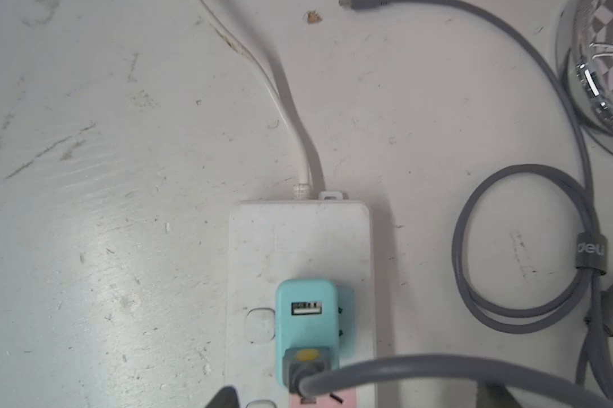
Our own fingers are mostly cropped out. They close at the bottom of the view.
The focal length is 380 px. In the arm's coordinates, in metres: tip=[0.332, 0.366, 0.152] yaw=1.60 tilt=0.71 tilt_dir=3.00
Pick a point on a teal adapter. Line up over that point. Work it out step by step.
Teal adapter: at (307, 322)
Spot straight below the gripper: (306, 351)
Error right in the picture ≈ 0.000 m
Error up in the picture ≈ 0.011 m
Picture right, in the arm's axes = (cos(yaw), sin(yaw)) = (cos(1.60), sin(1.60)) = (-0.029, 1.000)
Picture up, in the arm's axes = (-sin(yaw), cos(yaw)) = (-1.000, -0.029)
Move = error right × picture right + error up × picture up = 0.000 × (-0.029, 1.000) + 0.011 × (-1.000, -0.029) = (-0.011, 0.000) m
Target = tip + move = (0.332, 0.366) + (-0.011, 0.000) = (0.321, 0.366) m
Distance to move = √((-0.011)² + 0.000²) = 0.011 m
Lined up before moving (within 0.02 m)? 0.011 < 0.02, so yes
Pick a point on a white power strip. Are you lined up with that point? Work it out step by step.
White power strip: at (299, 235)
Spot straight below the gripper: (306, 351)
Error right in the picture ≈ -0.003 m
Error up in the picture ≈ 0.051 m
Picture right, in the arm's axes = (cos(yaw), sin(yaw)) = (cos(1.60), sin(1.60)) = (-0.029, 1.000)
Picture up, in the arm's axes = (-sin(yaw), cos(yaw)) = (-1.000, -0.029)
Move = error right × picture right + error up × picture up = -0.003 × (-0.029, 1.000) + 0.051 × (-1.000, -0.029) = (-0.051, -0.004) m
Target = tip + move = (0.332, 0.366) + (-0.051, -0.004) = (0.281, 0.362) m
Distance to move = √((-0.051)² + (-0.004)²) = 0.051 m
Lined up (within 0.02 m)? 0.051 ≥ 0.02, so no
